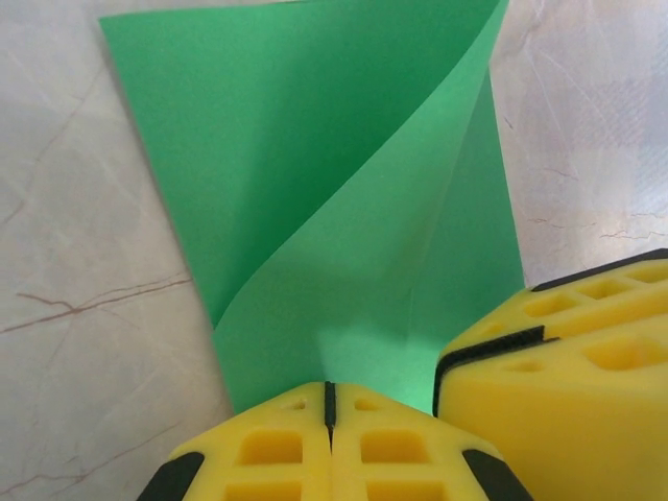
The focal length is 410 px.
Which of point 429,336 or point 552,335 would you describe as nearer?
point 552,335

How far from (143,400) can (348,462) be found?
0.128 ft

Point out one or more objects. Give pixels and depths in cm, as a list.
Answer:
- paper (313, 188): 8.7 cm

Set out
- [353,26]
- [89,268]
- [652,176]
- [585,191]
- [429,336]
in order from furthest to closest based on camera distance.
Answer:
1. [652,176]
2. [585,191]
3. [429,336]
4. [353,26]
5. [89,268]

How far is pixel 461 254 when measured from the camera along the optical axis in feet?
0.384

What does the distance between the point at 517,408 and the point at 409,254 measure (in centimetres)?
5.0

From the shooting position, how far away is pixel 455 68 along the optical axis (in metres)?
0.104

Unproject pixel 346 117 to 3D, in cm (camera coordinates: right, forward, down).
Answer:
(0.4, 8.9, -2.9)

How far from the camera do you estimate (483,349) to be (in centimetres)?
7.8

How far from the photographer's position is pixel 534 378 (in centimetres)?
6.1

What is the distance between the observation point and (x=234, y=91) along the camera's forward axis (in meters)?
0.074

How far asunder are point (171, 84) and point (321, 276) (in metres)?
0.047

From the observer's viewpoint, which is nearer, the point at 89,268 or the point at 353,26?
the point at 89,268

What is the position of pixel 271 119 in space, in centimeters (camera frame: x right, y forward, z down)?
(-1.1, 7.9, -2.6)

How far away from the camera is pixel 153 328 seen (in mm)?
72

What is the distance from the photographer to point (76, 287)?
2.54 inches

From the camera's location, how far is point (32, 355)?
0.205ft

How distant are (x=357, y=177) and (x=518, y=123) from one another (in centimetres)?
6.2
